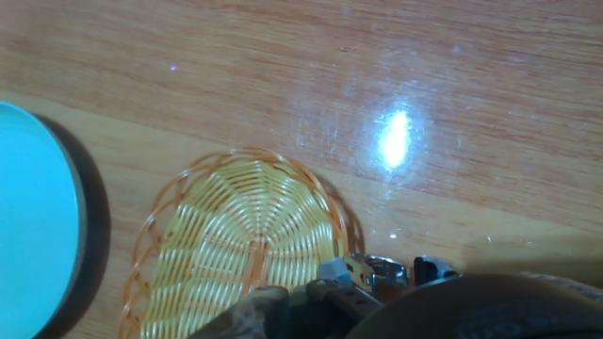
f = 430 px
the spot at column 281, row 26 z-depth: 30 cm
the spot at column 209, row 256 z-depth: 30 cm
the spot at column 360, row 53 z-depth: 29 cm
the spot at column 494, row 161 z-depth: 26 cm
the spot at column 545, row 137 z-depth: 25 cm
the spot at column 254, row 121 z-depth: 31 cm
